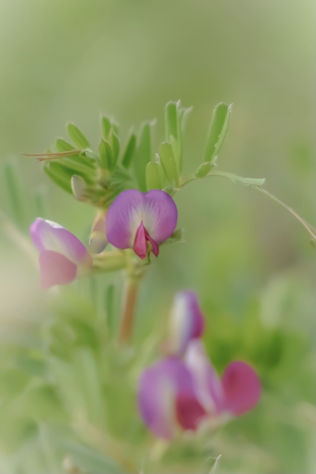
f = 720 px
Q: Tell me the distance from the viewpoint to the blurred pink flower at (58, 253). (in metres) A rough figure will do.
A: 0.13 meters
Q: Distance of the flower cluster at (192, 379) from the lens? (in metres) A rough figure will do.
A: 0.16 meters
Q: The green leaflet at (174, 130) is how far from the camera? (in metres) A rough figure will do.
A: 0.13 meters
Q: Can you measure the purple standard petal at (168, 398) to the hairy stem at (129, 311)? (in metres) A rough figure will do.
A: 0.02 meters
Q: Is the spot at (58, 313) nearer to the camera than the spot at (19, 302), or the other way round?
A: the spot at (58, 313)
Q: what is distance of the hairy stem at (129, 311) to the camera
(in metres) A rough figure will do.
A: 0.15 meters
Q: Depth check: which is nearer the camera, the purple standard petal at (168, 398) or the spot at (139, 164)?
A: the spot at (139, 164)
